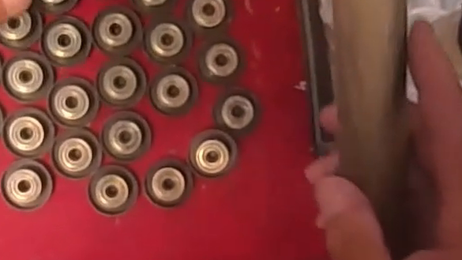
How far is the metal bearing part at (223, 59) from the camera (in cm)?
36.3
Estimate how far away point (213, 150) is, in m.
0.36
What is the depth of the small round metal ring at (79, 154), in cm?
35.8
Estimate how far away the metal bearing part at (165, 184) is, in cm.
36.3
